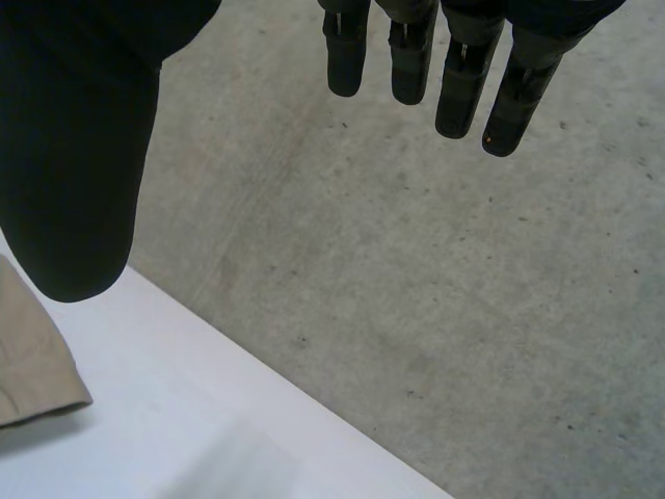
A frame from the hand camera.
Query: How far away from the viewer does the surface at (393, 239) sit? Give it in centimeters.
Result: 67.8 cm
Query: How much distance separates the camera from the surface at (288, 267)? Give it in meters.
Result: 0.716 m
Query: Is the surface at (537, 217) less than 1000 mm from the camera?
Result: yep
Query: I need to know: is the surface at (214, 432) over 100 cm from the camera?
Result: nope
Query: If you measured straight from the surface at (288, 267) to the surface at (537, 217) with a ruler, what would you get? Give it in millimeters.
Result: 412 mm
